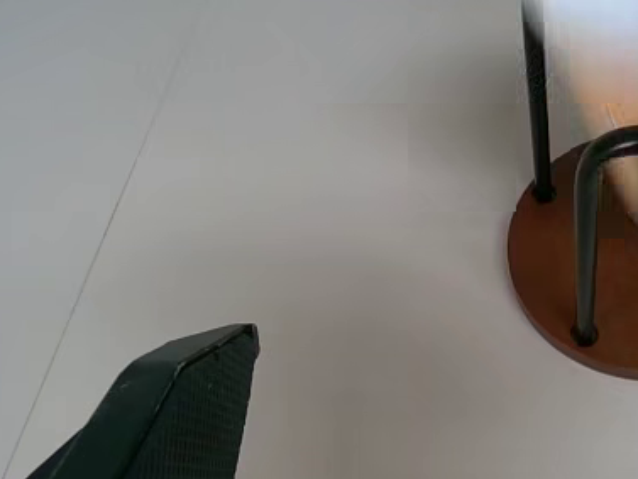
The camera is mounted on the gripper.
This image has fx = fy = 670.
Of the two, point x=97, y=178 and point x=628, y=352, the farther is point x=97, y=178.
Checking point x=322, y=78 against point x=0, y=444, the one with less depth is point x=0, y=444.
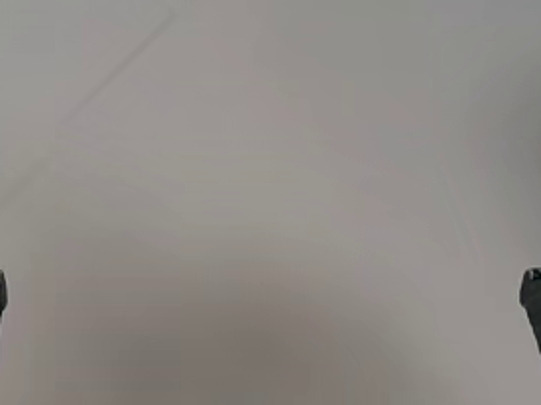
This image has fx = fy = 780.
Of the two, point x=221, y=4 and point x=46, y=164, the farther is point x=221, y=4.
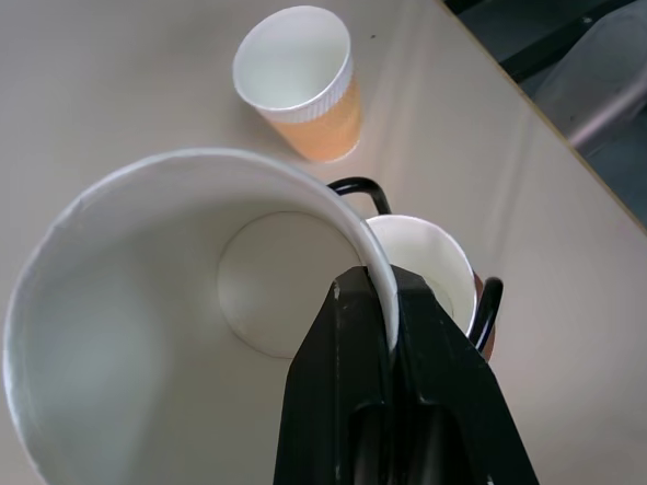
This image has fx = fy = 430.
Of the two, point x=243, y=83 and point x=342, y=161, the farther is point x=342, y=161.
